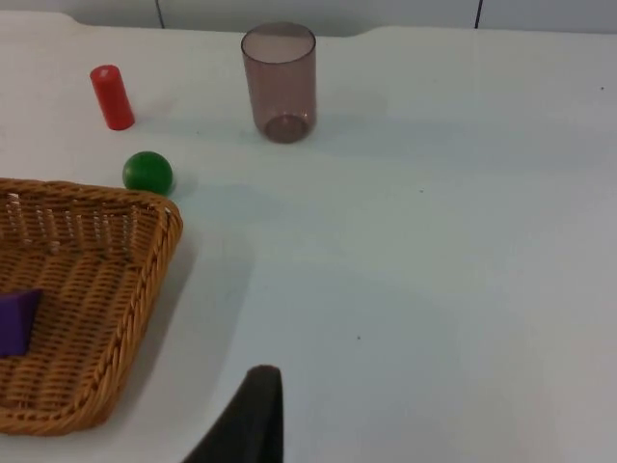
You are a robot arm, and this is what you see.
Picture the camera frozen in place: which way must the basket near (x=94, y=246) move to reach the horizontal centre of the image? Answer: right
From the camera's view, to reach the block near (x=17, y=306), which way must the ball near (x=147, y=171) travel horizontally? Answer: left
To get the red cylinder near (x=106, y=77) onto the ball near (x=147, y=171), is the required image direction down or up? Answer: down
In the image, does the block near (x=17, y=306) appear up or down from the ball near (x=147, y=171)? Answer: down
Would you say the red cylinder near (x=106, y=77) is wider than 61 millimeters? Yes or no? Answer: no
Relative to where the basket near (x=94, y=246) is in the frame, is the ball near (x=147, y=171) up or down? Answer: up
